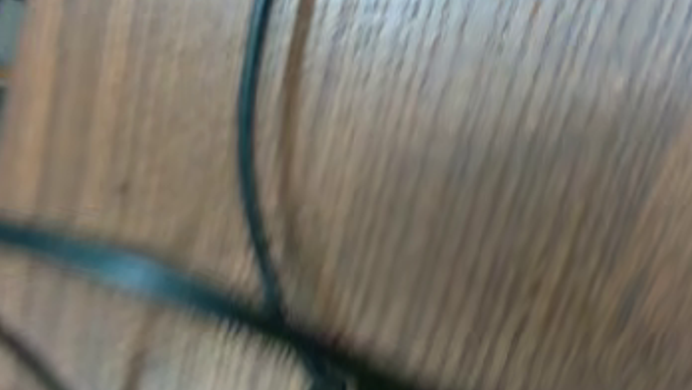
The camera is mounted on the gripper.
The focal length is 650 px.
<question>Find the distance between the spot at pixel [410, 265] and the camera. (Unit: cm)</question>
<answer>12.1 cm</answer>
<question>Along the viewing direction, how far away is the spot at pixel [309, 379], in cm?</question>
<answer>13.2 cm</answer>
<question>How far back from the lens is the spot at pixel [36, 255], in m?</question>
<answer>0.166 m</answer>
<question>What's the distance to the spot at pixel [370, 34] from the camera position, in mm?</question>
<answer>121 mm</answer>
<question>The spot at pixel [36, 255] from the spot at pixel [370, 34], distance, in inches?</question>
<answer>4.2 in</answer>
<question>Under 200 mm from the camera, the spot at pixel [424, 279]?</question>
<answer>yes</answer>
